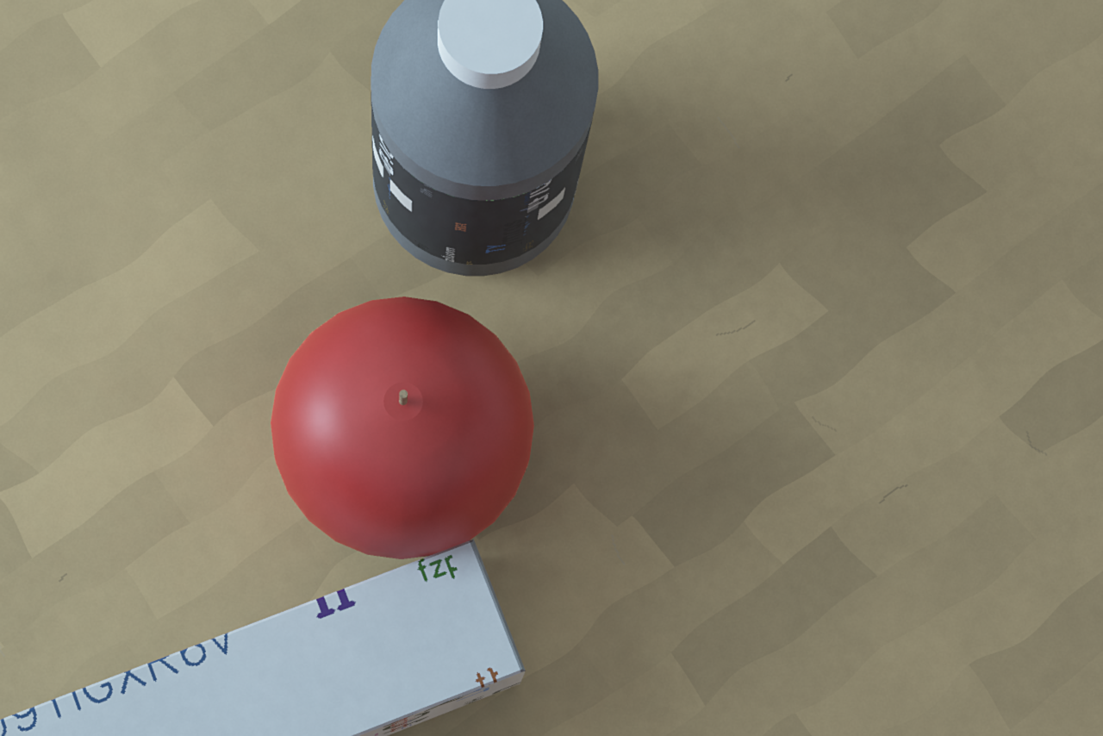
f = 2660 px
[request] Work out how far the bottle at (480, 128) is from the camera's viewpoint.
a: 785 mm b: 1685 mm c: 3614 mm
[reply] a: 785 mm
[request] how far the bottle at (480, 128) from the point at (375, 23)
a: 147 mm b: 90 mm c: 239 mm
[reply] a: 147 mm
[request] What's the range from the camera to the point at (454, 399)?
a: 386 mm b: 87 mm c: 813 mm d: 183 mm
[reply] c: 813 mm
